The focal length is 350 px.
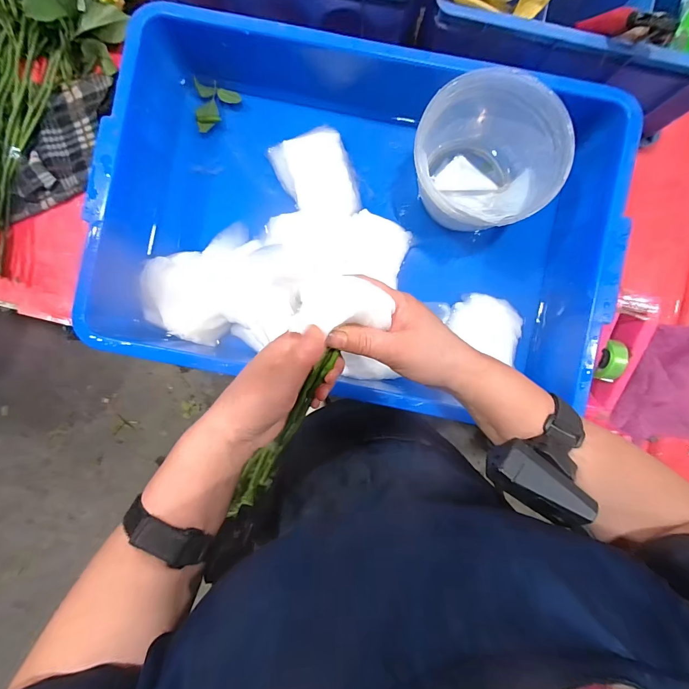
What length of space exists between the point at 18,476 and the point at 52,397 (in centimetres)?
42.4

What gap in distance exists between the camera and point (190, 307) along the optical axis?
45.1 centimetres

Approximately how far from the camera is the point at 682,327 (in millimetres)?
495

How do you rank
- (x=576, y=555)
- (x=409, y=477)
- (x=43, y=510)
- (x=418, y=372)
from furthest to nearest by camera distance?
(x=43, y=510) > (x=409, y=477) > (x=418, y=372) > (x=576, y=555)

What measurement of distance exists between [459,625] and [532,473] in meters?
0.132

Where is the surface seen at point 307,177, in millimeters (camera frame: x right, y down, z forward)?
(-51, -229, 469)

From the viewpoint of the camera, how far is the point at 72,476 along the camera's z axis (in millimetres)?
1382

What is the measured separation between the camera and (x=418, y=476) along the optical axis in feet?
1.022

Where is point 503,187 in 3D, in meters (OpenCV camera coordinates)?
(0.216, -0.214, 0.471)

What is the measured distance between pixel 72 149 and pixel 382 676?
68.3cm

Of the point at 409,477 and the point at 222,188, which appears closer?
the point at 409,477

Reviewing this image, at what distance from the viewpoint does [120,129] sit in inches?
15.07

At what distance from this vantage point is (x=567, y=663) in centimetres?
13.4

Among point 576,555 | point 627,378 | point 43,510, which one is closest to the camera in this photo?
point 576,555

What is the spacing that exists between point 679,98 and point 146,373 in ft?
5.074

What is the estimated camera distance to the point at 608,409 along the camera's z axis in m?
0.443

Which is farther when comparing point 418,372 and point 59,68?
point 59,68

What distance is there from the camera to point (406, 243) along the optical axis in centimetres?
46.9

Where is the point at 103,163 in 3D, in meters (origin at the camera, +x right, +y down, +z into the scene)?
(-0.272, -0.204, 0.383)

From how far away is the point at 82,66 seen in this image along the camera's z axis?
0.483 m

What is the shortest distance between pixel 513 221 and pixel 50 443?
161.2cm

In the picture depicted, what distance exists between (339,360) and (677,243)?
567 millimetres

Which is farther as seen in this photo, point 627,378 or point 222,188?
point 222,188
